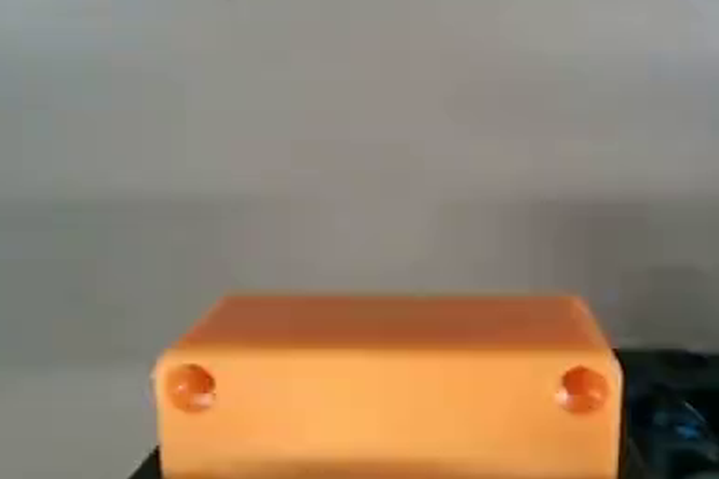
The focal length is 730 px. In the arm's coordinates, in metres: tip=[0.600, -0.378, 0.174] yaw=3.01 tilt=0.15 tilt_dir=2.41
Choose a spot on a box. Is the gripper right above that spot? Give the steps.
Box: at (388, 461)
Where the gripper would land: (384, 242)
Error right in the picture: about -0.003 m
Error up in the picture: about 0.018 m (measured in the arm's xy plane; from this camera angle, the point appears below the landing spot)
Picture right, in the arm's axes = (cos(yaw), sin(yaw)) = (cos(3.01), sin(3.01)) = (-0.991, 0.131)
Picture up, in the arm's axes = (-sin(yaw), cos(yaw)) = (-0.131, -0.991)
Move = error right * picture right + error up * picture up = -0.003 * (-0.991, 0.131) + 0.018 * (-0.131, -0.991) = (0.001, -0.018) m
Goal = tip + move = (0.600, -0.378) + (0.001, -0.018) = (0.601, -0.396) m
Length of the move = sqrt(0.001^2 + (-0.018)^2) = 0.018 m
Lined up (within 0.02 m)? 0.018 < 0.02, so yes
